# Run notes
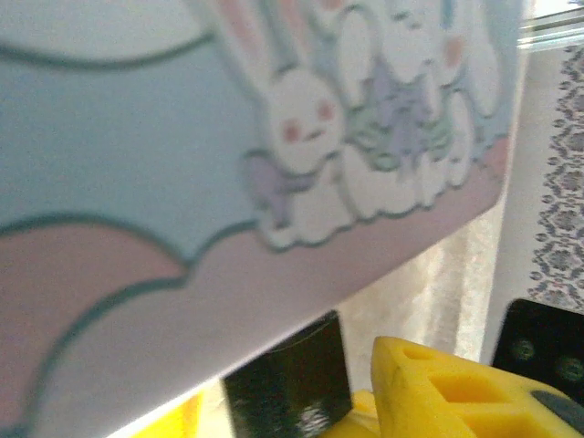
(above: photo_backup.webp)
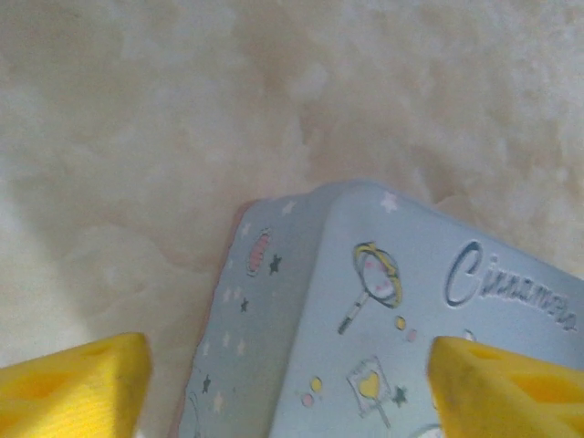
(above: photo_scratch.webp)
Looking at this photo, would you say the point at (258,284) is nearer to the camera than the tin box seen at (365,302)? no
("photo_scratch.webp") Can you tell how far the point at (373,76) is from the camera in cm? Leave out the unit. 19.5
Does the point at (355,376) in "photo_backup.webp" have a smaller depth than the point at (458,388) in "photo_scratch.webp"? no
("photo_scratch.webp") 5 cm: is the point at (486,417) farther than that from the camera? yes
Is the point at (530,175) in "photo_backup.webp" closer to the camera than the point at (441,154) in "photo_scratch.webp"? no
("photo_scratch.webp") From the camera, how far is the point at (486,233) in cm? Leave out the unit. 24.1
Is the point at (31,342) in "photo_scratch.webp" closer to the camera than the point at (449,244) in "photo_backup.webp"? yes
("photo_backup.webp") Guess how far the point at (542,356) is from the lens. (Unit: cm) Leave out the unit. 14.3
